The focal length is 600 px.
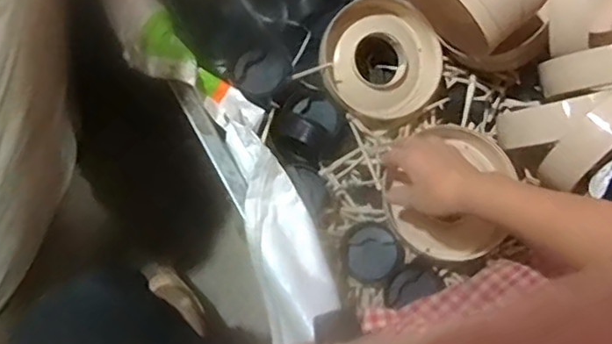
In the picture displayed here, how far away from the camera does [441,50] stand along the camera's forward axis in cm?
78.8

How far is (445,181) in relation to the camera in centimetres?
56.8

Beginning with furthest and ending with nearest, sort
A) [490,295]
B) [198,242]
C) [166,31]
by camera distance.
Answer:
[198,242] > [166,31] > [490,295]

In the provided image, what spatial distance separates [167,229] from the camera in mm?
896

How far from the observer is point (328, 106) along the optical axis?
77.8 cm

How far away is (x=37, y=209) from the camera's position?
0.831 meters

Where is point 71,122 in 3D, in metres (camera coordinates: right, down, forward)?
(-0.347, -0.074, 0.884)

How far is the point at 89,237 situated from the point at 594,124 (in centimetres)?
68.9

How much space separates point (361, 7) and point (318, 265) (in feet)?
1.118

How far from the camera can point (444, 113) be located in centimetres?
78.6

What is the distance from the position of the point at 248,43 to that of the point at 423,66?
0.768ft

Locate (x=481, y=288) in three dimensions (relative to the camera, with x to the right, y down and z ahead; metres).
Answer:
(0.181, 0.119, 0.620)

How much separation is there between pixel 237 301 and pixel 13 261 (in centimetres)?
30.4

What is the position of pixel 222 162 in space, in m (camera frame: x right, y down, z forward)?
(-0.095, -0.011, 0.683)

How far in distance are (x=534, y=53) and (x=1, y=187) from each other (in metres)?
0.664

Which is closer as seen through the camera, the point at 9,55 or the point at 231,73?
the point at 9,55

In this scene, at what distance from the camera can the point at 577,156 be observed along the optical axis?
657mm

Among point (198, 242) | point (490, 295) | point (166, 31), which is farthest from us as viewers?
point (198, 242)

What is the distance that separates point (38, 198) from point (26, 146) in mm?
96

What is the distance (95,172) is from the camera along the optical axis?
35.36 inches

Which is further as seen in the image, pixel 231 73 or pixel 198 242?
pixel 198 242

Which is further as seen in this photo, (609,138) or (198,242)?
(198,242)

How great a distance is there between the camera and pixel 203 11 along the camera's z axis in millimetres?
779
